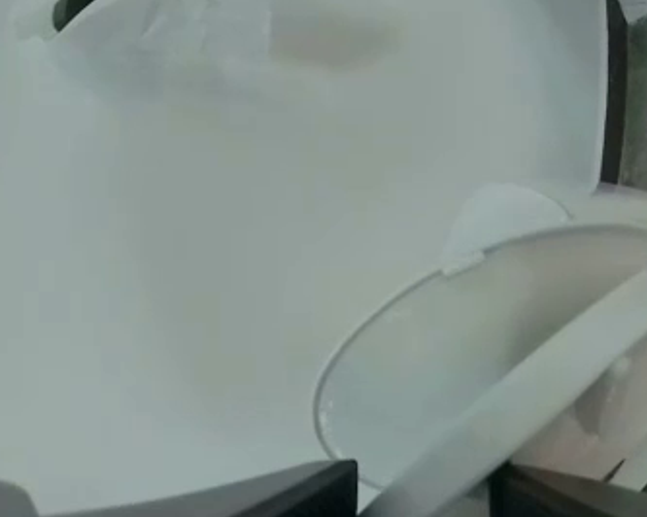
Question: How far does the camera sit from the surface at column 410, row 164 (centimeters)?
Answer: Estimated at 48.8 centimeters.

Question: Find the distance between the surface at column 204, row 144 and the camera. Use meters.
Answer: Somewhere near 0.446 meters.

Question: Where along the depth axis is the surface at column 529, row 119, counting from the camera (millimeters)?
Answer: Roughly 488 millimeters from the viewpoint.

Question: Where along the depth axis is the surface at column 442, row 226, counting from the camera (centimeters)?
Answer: It's roughly 51.9 centimeters from the lens.

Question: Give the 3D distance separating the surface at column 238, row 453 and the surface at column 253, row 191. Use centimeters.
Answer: ~53.1 centimeters

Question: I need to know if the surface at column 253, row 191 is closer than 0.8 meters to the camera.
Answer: yes

